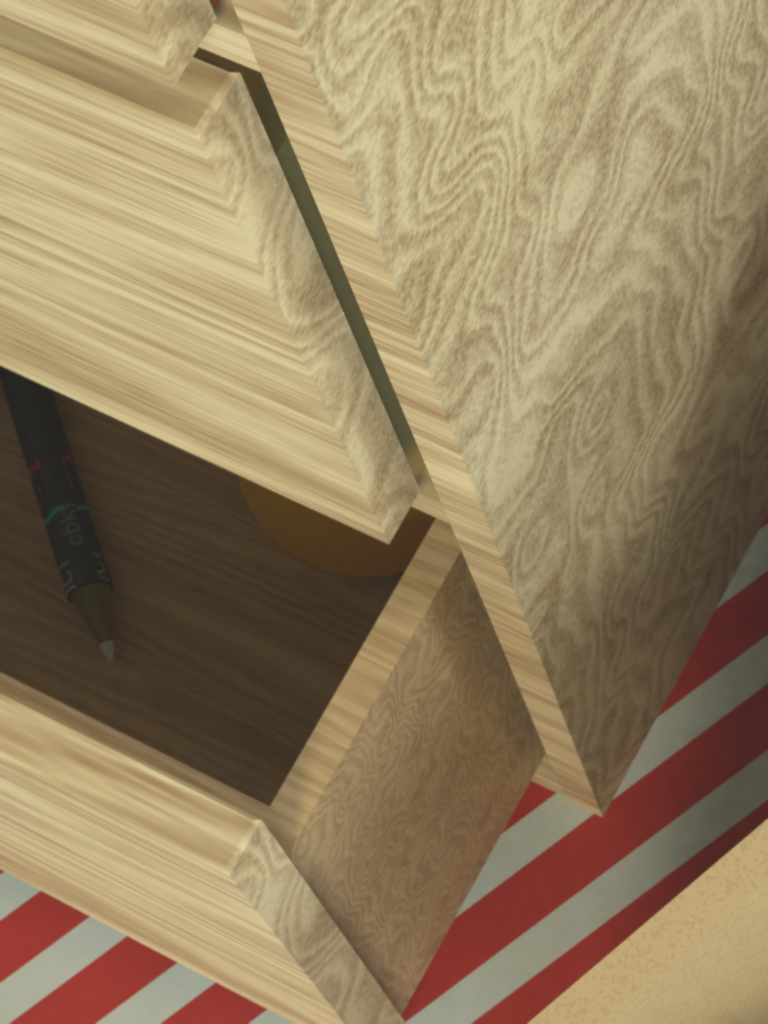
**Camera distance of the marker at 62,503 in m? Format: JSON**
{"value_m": 0.791}

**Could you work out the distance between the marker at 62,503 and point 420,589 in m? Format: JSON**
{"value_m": 0.172}

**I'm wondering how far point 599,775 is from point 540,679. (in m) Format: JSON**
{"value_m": 0.071}

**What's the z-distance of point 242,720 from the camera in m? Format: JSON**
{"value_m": 0.772}

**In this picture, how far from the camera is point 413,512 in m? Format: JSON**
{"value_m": 0.739}

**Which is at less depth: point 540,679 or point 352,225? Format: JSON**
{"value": "point 352,225"}

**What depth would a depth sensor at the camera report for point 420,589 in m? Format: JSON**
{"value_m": 0.643}

